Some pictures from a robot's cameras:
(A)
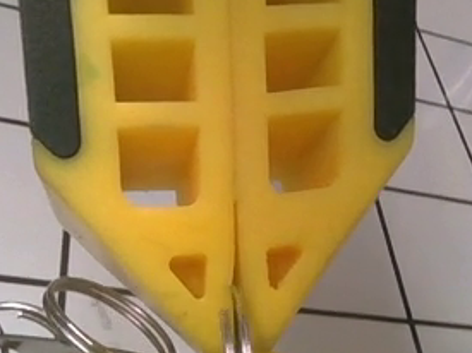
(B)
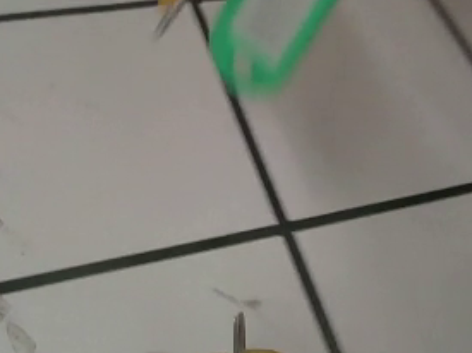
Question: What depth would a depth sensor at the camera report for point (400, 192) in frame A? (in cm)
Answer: Approx. 46.6 cm

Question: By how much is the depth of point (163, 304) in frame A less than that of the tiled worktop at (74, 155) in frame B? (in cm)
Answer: 11.6 cm

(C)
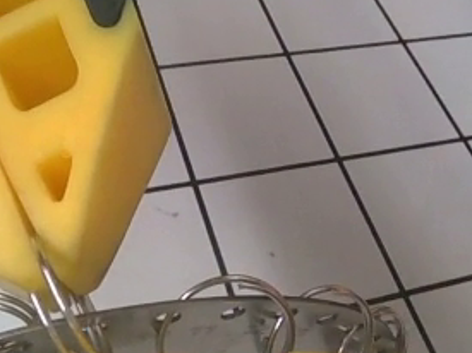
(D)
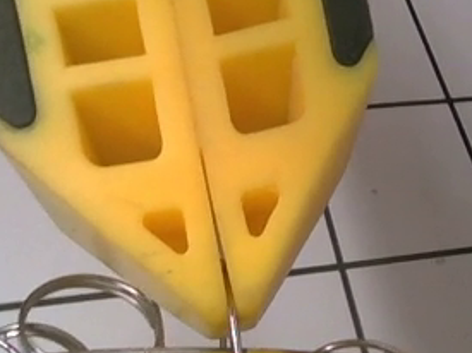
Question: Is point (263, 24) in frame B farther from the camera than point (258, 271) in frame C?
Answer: Nope

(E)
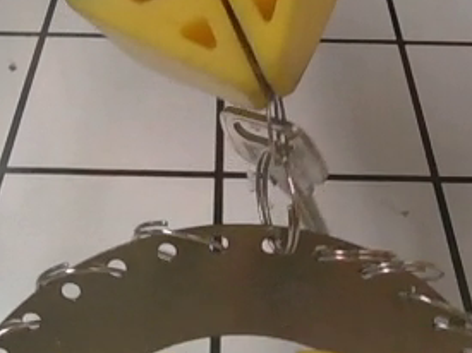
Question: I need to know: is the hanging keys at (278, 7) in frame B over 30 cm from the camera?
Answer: Nope

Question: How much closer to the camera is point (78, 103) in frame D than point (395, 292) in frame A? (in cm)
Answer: 32.3 cm

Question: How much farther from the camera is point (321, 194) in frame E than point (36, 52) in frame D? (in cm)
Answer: 22.2 cm

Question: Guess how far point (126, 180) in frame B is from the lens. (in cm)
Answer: Approx. 20.3 cm

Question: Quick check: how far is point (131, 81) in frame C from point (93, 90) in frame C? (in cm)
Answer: Approx. 0.6 cm

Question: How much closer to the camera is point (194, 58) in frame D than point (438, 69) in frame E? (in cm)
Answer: 28.0 cm

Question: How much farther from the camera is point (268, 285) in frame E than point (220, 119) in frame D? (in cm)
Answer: 5.6 cm

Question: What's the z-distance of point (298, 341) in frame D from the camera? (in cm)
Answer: Approx. 34.0 cm

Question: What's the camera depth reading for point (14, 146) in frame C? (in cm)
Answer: Approx. 8.9 cm

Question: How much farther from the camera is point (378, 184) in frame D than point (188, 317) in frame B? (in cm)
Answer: 20.8 cm

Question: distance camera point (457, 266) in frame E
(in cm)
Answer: Approx. 28.5 cm

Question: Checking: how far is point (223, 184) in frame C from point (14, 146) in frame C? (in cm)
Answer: Approx. 33.6 cm

